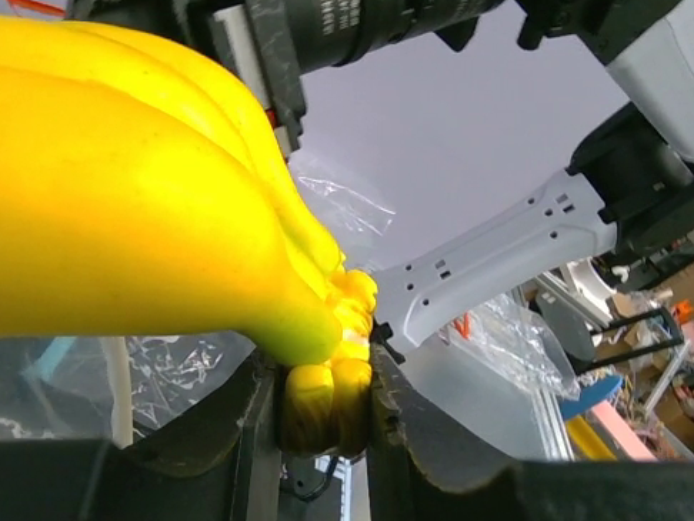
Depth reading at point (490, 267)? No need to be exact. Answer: 432mm
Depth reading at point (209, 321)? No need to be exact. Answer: 89mm
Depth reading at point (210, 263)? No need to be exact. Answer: 83mm
